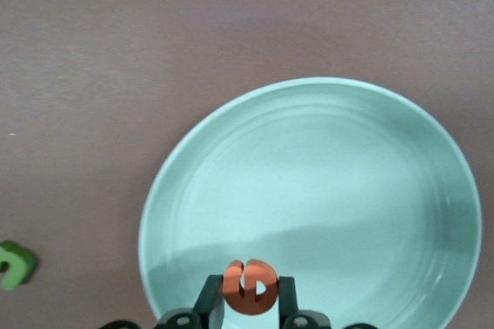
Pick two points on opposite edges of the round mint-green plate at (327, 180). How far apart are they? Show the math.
Real span ≈ 18.8 cm
Opposite edges: (154, 183), (480, 230)
Apparent span = √((480 − 154)² + (230 − 183)²) = 329 px
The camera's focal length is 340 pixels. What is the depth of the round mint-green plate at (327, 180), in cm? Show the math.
Distance from the camera = focal length × real span ÷ apparent span = 340 × 18.8 ÷ 329 = 19.4 cm
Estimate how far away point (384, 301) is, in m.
0.226
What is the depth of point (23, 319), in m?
0.214
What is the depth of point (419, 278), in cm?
21.9
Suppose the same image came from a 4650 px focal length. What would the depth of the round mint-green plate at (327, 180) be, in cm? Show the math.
Distance from the camera = focal length × real span ÷ apparent span = 4650 × 18.8 ÷ 329 = 265.7 cm
